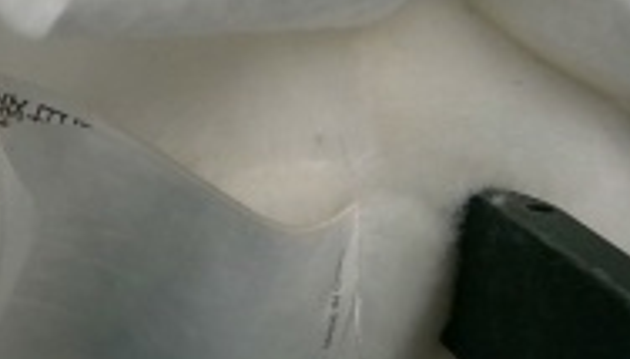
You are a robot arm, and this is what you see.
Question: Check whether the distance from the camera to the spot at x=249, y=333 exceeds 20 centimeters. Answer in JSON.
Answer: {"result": false}

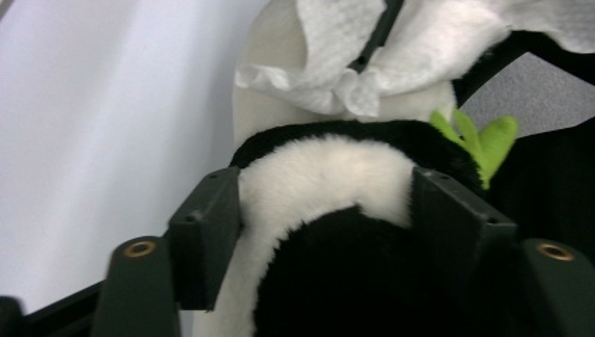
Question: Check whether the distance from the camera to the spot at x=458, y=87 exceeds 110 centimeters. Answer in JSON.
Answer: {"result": false}

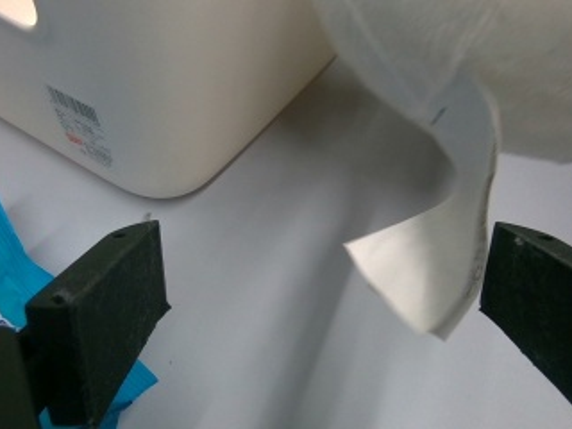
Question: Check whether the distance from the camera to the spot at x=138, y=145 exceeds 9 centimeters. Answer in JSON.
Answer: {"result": true}

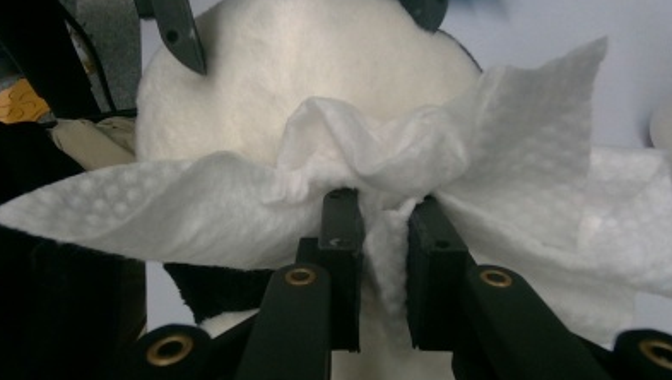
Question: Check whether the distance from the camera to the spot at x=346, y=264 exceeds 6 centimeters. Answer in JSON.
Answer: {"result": true}

